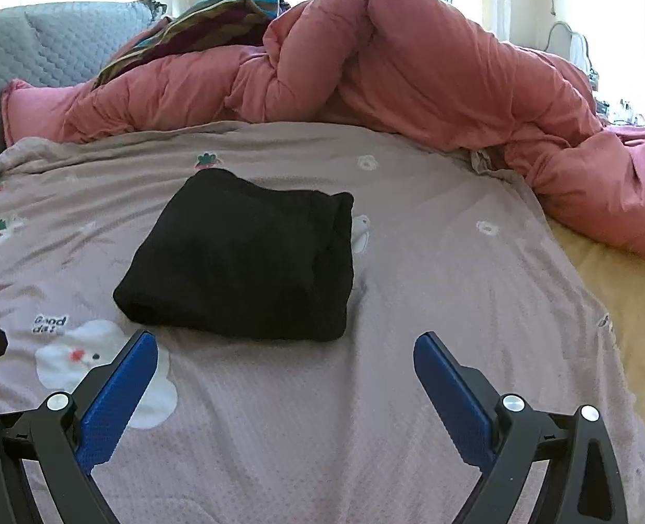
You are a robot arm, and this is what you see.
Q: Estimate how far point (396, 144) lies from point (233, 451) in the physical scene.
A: 571 mm.
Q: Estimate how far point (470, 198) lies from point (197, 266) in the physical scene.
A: 411 mm.
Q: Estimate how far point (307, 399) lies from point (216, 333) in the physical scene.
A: 93 mm.
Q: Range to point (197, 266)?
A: 242 mm.
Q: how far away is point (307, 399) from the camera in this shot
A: 211 mm.
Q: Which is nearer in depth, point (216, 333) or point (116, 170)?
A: Point (216, 333).
